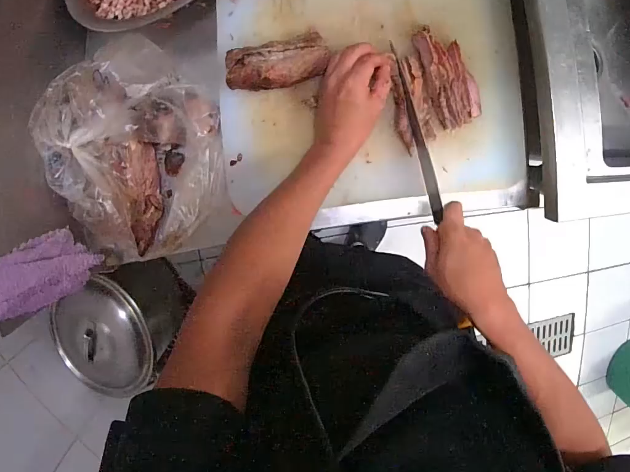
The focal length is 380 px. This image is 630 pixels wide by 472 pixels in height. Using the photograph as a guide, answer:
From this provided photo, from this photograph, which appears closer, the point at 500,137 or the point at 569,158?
the point at 569,158

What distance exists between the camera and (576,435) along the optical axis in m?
0.265

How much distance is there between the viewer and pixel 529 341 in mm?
329

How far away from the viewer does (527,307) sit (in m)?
1.310

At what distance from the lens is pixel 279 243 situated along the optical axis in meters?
0.355

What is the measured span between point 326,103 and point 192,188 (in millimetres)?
187

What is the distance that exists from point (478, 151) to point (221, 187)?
1.111 ft

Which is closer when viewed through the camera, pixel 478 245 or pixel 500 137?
pixel 478 245

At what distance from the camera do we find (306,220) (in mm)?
382

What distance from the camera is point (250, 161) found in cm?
47.3

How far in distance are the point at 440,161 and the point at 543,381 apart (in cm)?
29.3

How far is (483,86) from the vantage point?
43.2cm

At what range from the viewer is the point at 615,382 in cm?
137.2

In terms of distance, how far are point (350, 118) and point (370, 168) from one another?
87 mm

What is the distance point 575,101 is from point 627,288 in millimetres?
1460

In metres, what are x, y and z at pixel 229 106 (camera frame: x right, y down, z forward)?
(-0.115, -0.165, 0.459)

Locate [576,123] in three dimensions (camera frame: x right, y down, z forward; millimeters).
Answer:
(319, -155, 381)

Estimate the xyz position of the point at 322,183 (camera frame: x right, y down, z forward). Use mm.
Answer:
(7, -54, 395)

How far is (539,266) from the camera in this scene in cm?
126.6

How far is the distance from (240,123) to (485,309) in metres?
0.363
